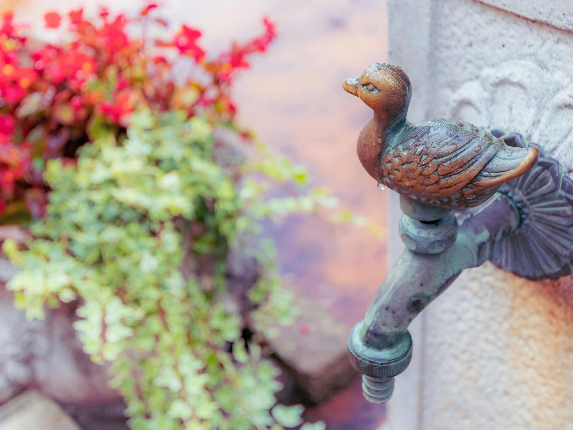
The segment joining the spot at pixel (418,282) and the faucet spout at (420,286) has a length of 0.3 centimeters.
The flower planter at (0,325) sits 101.4 centimeters from the camera.
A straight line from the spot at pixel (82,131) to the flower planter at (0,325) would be 23.7 centimeters long.
